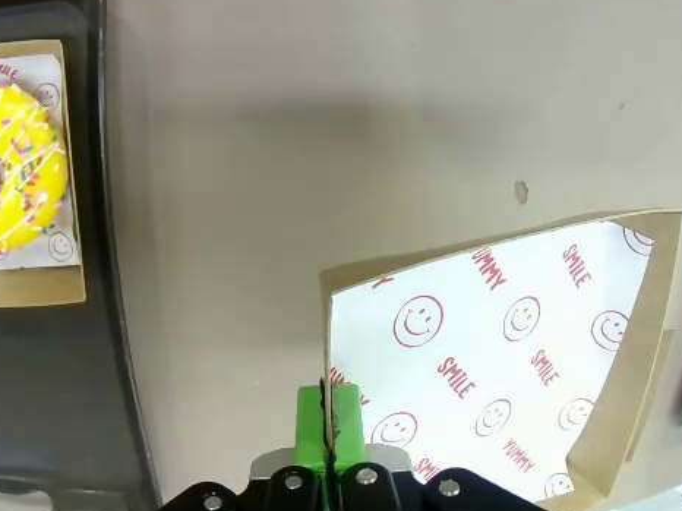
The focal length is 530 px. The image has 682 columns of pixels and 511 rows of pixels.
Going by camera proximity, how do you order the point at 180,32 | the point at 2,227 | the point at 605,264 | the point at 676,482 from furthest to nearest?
the point at 676,482 > the point at 180,32 > the point at 2,227 > the point at 605,264

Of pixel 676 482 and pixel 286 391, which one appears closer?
pixel 286 391

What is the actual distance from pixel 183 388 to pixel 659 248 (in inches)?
11.91

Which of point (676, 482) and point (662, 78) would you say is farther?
point (676, 482)

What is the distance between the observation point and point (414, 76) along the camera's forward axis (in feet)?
0.995

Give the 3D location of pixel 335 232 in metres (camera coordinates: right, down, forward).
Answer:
(-0.003, -0.015, 0.329)

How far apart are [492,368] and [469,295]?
0.030 m

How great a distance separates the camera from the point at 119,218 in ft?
0.992

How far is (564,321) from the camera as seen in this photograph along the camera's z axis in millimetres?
164

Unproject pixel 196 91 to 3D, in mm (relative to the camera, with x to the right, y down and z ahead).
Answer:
(-82, -93, 286)

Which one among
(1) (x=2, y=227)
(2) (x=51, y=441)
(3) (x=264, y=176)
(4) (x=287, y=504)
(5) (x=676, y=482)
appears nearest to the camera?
(4) (x=287, y=504)

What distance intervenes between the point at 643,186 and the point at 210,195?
31.2 cm

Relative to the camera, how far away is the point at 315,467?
110 mm

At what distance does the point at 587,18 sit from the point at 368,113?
0.168 m

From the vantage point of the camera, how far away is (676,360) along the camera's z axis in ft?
1.407

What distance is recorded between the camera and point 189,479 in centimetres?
37.6

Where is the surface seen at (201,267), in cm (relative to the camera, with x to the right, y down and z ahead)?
(-8.7, 0.7, 32.2)

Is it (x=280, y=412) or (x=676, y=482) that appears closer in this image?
(x=280, y=412)

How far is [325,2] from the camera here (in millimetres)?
280

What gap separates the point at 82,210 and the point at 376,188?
0.178 meters

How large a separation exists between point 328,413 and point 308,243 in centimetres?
21.1

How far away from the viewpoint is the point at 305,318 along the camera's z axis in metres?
0.345

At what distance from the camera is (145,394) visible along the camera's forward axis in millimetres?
345
